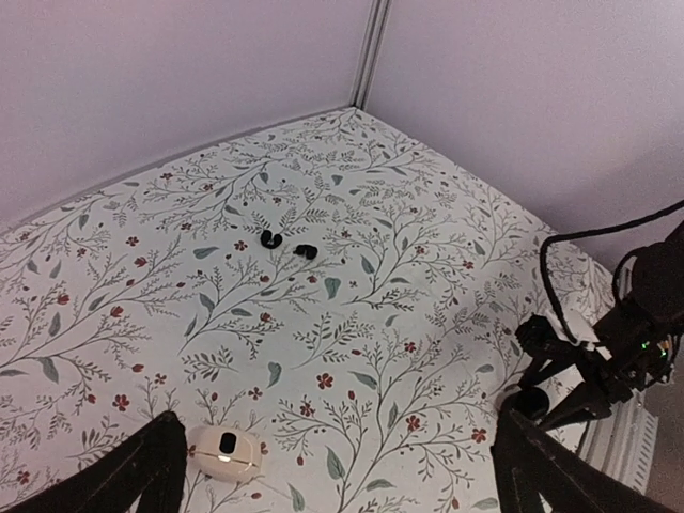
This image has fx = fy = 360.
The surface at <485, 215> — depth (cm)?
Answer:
Roughly 60.5 cm.
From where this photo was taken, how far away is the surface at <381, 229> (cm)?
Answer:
Roughly 51.8 cm.
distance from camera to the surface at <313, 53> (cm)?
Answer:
Roughly 67.3 cm.
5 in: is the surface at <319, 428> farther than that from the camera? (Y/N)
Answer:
Y.
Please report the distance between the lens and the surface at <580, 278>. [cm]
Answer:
Roughly 53.9 cm.
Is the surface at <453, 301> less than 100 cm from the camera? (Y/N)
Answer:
Y.
